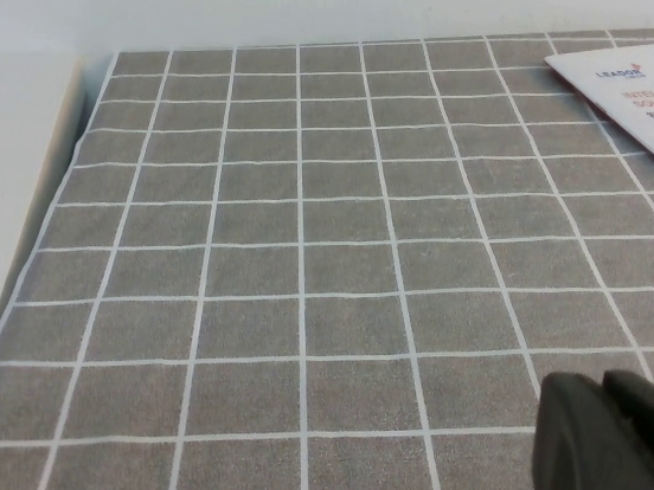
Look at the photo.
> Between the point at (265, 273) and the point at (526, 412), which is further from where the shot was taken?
the point at (265, 273)
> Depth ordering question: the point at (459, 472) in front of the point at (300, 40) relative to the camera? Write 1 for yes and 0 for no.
1
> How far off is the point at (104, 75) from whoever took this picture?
~22.5in
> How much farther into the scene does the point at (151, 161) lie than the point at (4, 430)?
~6.0in
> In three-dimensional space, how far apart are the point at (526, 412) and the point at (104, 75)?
~16.9in
